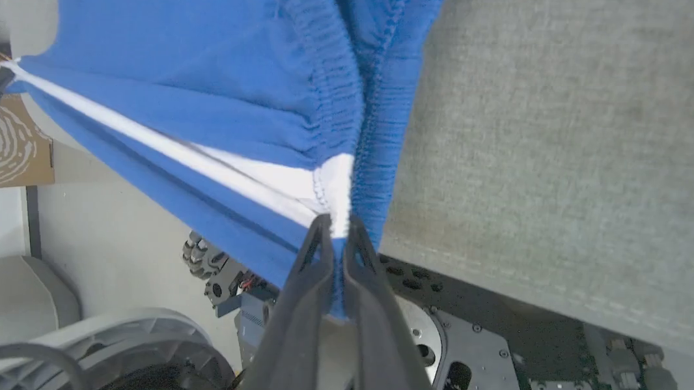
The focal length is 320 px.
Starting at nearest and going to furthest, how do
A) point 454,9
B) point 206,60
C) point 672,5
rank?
point 672,5
point 454,9
point 206,60

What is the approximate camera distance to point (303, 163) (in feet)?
0.44

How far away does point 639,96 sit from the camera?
8.5 centimetres

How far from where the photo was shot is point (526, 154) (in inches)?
3.97

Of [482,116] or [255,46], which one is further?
[255,46]

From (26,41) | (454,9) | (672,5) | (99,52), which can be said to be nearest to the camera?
(672,5)

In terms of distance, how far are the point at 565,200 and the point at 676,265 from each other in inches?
1.20

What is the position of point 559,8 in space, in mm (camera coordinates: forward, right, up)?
(89, 58, 51)

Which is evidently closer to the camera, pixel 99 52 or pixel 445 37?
pixel 445 37

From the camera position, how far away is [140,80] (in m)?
0.20

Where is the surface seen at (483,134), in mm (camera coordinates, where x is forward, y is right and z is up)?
(106, 44, 20)

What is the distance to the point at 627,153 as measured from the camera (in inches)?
3.48

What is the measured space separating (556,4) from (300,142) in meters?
0.09

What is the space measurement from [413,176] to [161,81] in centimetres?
16.8

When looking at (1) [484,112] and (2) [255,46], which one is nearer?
(1) [484,112]

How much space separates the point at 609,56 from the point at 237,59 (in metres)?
0.14

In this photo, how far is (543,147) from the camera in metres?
0.10

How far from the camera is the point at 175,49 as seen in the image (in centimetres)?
18.1

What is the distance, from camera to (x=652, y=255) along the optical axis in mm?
89

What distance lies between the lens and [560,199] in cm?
9.7

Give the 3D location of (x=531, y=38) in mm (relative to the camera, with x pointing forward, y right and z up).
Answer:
(94, 53, 45)

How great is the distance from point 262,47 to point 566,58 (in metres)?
0.12
